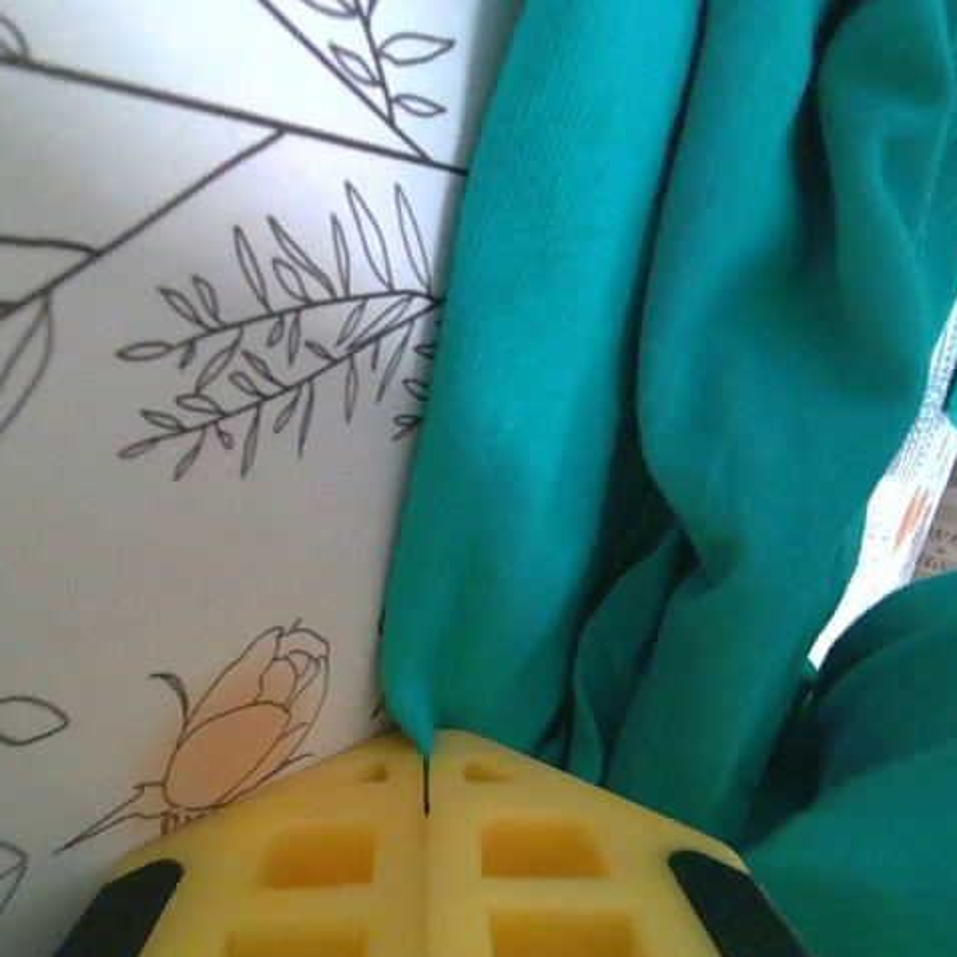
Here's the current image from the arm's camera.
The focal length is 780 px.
1. tcp to the teal cloth at x=733, y=199 along the approach axis, how far
0.020 meters
2. left/right + up/down from the gripper axis to the teal cloth at x=733, y=199
0.033 meters right / 0.063 meters up
